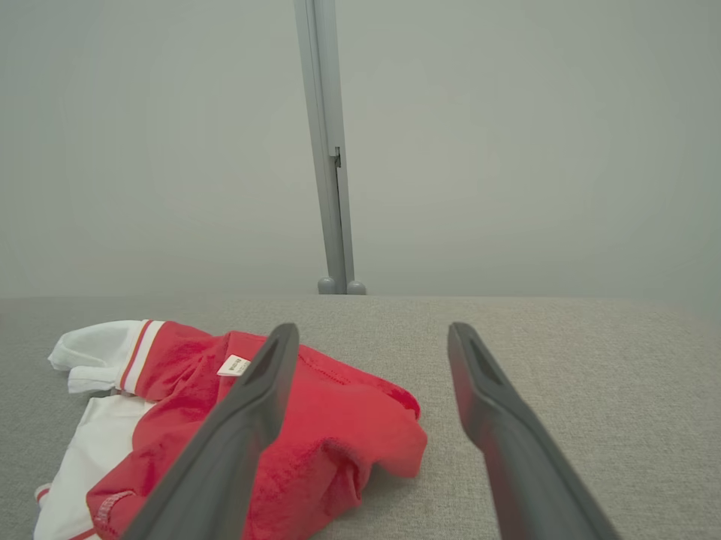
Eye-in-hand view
How far apart are point (501, 22) and the garment @ (328, 413) in real space, point to point (cm)? Use a full sentence.
Answer: Measured in 3D, the distance from point (501, 22) to the garment @ (328, 413) is 61.0 cm.
How far apart are point (608, 47) and point (66, 493) in real space, point to point (cm)? Use a full sentence.
Answer: Measured in 3D, the distance from point (608, 47) to point (66, 493) is 78.0 cm.
How far apart are point (594, 104) and point (33, 292) in real space, point to point (cm)? Use a full sentence.
Answer: Measured in 3D, the distance from point (594, 104) to point (33, 292) is 130.1 cm.
How far apart are point (463, 225) and point (82, 418) in real space, point to point (cm)? Use a full sentence.
Answer: Measured in 3D, the distance from point (463, 225) to point (82, 418) is 61.5 cm.
What is the depth separation between the garment @ (328, 413) and point (501, 22), the farther of the two (cm)? Use a full sentence.
Answer: The depth of point (501, 22) exceeds that of the garment @ (328, 413) by 35.8 cm.
What's the camera depth reading for point (463, 225) (cm)? Use a full sentence.
Answer: Along the camera's viewing axis, point (463, 225) is 69.3 cm out.
which one is more distant point (608, 47) or point (66, 493)
Use a full sentence.
Answer: As for point (608, 47) and point (66, 493), the farther away is point (608, 47).
Point (82, 418) or point (33, 292): which one is nearer the camera? Use a full sentence.
Answer: Comparing point (82, 418) with point (33, 292), the nearer to the camera is point (82, 418).
